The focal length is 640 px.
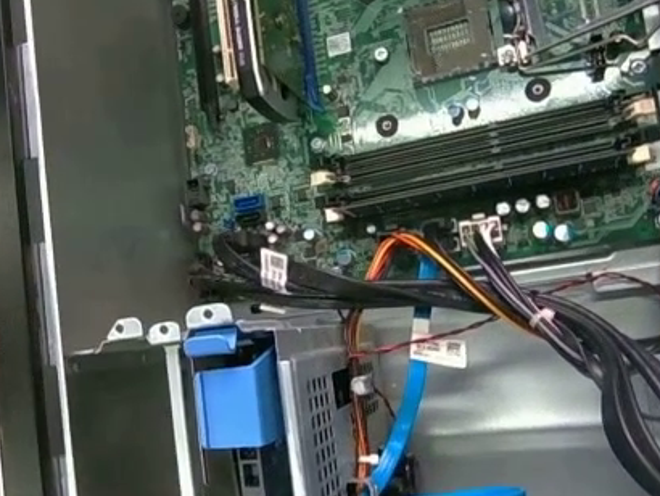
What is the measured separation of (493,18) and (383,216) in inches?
4.44

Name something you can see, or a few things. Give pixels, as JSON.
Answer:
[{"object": "light-blue flat data cable", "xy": [409, 409]}]

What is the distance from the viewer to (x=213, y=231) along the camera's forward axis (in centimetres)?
37.1

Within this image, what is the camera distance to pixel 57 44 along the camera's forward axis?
254mm

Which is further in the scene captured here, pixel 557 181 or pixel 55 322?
pixel 557 181

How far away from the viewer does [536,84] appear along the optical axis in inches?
12.85

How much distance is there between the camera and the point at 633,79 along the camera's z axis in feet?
1.029

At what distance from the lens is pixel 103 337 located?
252 mm

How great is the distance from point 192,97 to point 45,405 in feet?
0.737

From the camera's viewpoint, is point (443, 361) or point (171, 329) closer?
point (171, 329)

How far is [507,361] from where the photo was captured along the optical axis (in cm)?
33.6

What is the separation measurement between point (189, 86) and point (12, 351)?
219mm

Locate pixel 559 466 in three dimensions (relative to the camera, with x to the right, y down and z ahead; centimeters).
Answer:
(11.4, 10.9, 32.3)

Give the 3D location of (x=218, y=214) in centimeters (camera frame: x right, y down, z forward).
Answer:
(-6.6, -1.9, 37.1)

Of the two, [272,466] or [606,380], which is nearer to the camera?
[272,466]

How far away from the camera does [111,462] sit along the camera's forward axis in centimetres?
26.0

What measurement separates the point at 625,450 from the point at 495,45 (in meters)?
0.208

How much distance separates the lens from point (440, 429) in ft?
1.120
